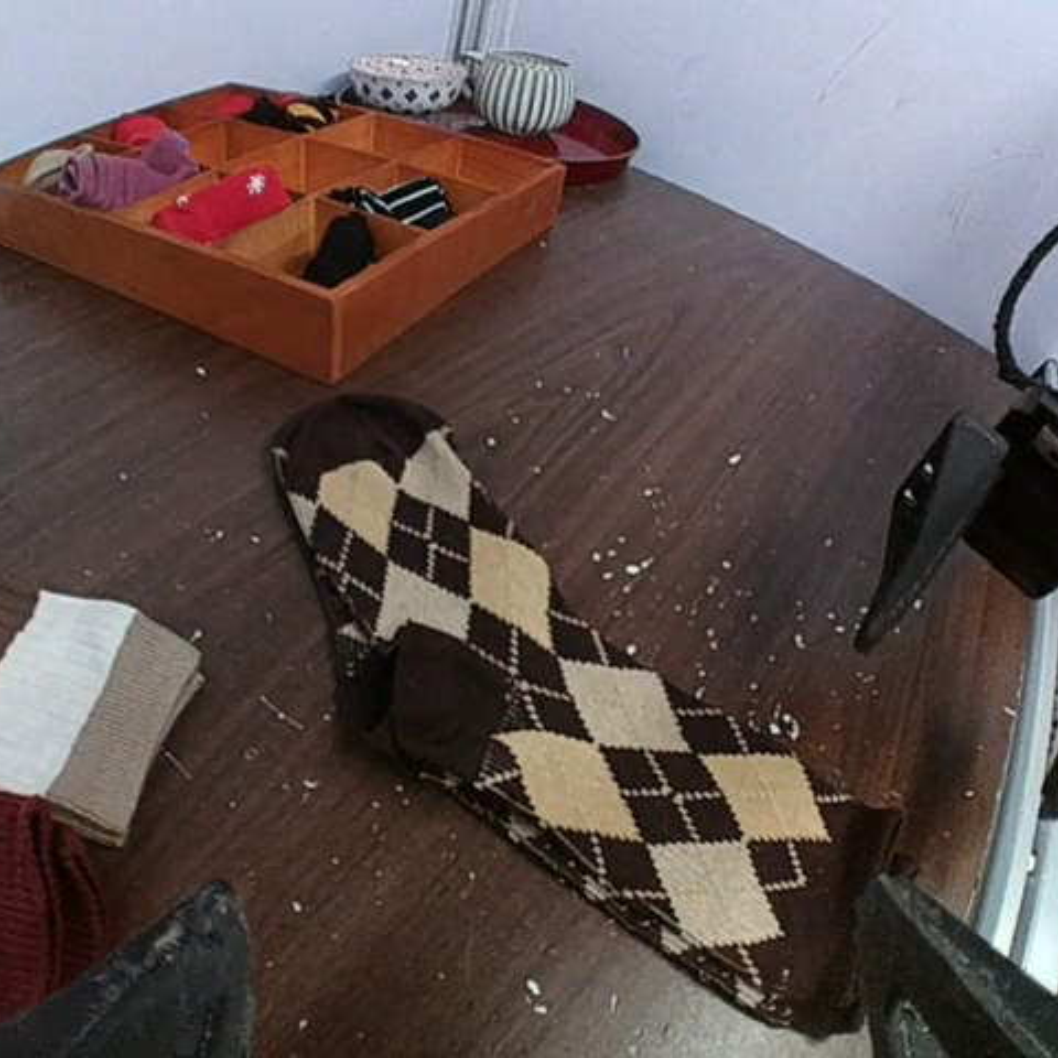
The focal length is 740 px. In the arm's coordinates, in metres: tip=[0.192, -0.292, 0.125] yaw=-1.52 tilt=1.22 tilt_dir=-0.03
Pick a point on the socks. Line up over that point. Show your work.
Socks: at (574, 708)
Where the gripper would land: (470, 1029)
Offset right in the picture ≈ 0.027 m
Offset up in the picture ≈ 0.104 m
Picture right, in the arm's axes = (cos(yaw), sin(yaw)) = (cos(-1.52), sin(-1.52)) = (0.051, -0.999)
Picture up, in the arm's axes = (-sin(yaw), cos(yaw)) = (0.999, 0.051)
Move = offset right × picture right + offset up × picture up = 0.027 × (0.051, -0.999) + 0.104 × (0.999, 0.051) = (0.105, -0.022) m
New position = tip + move = (0.192, -0.292) + (0.105, -0.022) = (0.297, -0.314) m
Length of the move = √(0.105² + (-0.022)²) = 0.107 m
Already lined up (within 0.02 m)? 0.107 ≥ 0.02, so no
